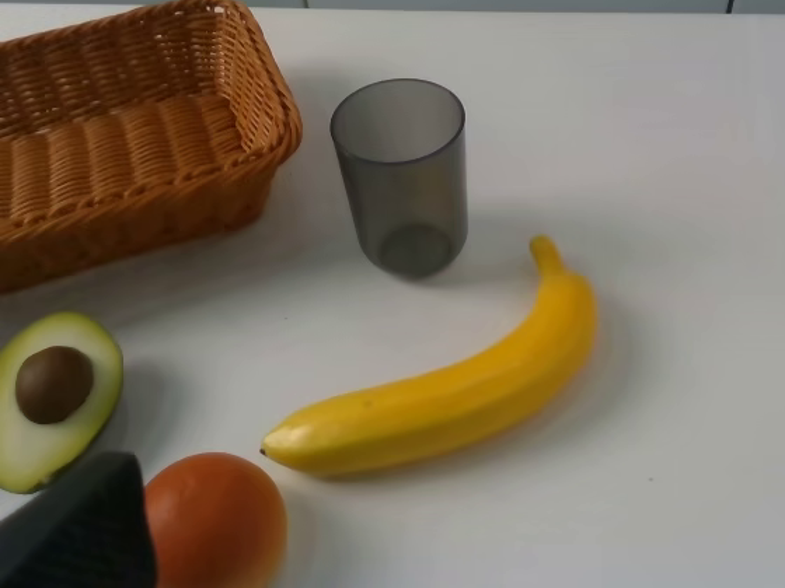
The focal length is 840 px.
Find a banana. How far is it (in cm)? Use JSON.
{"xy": [449, 392], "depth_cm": 39.7}
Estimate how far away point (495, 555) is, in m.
0.378
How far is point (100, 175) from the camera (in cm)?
54.5
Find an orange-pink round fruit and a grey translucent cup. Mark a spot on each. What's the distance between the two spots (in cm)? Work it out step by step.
Orange-pink round fruit: at (212, 522), depth ≈ 34.4 cm
Grey translucent cup: at (401, 175), depth ≈ 41.5 cm
Offset across the image ≈ 16.5 cm
Depth offset = 41.5 - 34.4 = 7.1 cm
Straight-line distance = √(offset across the image² + depth offset²) = √(16.5² + 7.1²) = 18.0 cm
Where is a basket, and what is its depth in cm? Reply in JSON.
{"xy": [142, 219], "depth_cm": 46.9}
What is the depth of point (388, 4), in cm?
85.3
